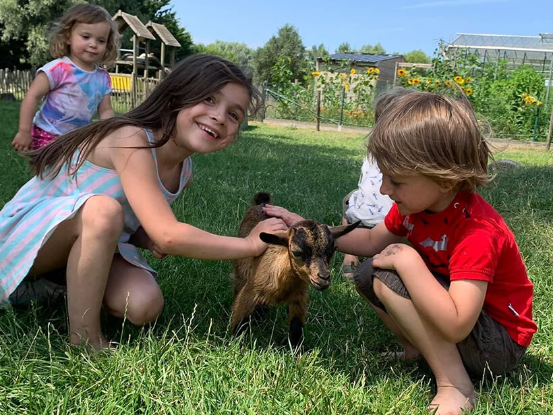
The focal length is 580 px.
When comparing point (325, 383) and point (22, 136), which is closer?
point (325, 383)

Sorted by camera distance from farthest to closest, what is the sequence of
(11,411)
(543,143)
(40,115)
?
(543,143), (40,115), (11,411)

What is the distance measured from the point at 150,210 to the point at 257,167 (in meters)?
5.68

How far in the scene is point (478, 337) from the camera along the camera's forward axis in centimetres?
242

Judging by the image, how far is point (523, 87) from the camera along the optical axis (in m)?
16.9

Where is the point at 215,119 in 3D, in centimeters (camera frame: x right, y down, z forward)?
(-27, -40, 263)

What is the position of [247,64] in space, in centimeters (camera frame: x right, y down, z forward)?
(-19, -92, 374)

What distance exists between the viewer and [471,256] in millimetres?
2181

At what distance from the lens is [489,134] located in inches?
91.0

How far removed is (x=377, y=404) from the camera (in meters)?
2.29

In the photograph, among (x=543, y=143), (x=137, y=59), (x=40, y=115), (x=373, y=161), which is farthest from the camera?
(x=137, y=59)

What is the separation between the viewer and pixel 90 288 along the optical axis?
2.54 m

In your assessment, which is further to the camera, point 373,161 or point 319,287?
point 373,161

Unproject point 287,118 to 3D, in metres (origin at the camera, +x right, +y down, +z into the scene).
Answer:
(0.42, -3.30, 21.45)

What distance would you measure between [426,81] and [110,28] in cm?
1244

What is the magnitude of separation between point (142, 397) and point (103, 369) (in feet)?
0.84

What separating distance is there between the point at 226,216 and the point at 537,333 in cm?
267

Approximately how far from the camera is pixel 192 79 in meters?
2.66

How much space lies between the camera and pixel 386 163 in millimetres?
2283

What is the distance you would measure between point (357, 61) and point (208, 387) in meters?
28.1

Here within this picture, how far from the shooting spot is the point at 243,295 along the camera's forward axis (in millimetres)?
2968

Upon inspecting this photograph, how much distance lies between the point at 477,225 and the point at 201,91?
133cm

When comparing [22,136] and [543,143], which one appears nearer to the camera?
[22,136]
